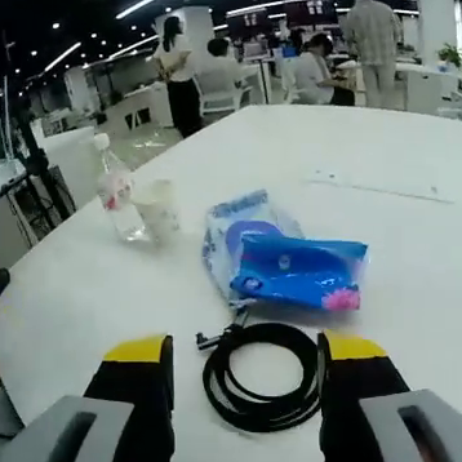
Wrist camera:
Measured across, the cup comes to 52 mm.
The true length of the cup, not its pixel size, is 91 mm.
Seen from the camera, the cup lies at a depth of 356 mm.
